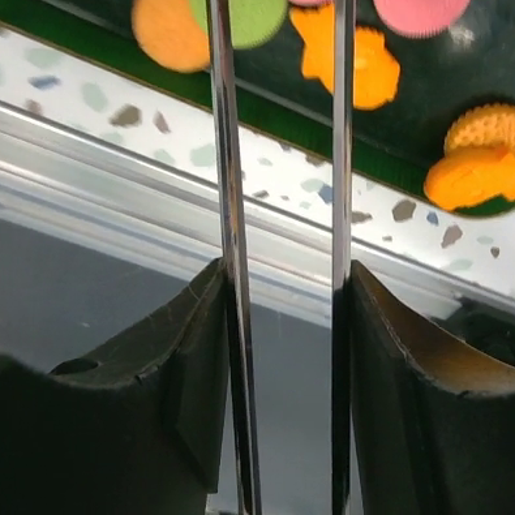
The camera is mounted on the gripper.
Would the orange fish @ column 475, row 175 sit on the right once the photo is rotated through 180 degrees?
Answer:
No
Does nudging the orange fish toward the left edge of the picture mean closing in on the green round sideways?
Answer:
Yes
